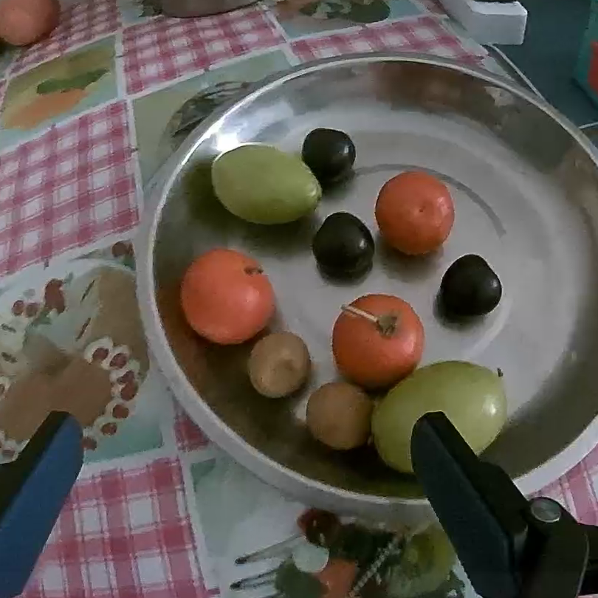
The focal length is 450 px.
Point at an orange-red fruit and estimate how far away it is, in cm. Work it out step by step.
Location: (227, 297)
Edges: (204, 254), (247, 340)
Apparent size = sqrt((247 - 204)^2 + (340 - 254)^2) = 96 px
True size ≈ 4.0 cm
Depth = focal length * true size / apparent size = 450 * 4.0 / 96 = 18.8 cm
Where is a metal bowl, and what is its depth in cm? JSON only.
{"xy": [542, 208], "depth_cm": 19.7}
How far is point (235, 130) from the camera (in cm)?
23.3
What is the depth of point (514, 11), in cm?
24.3
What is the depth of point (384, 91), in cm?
23.4
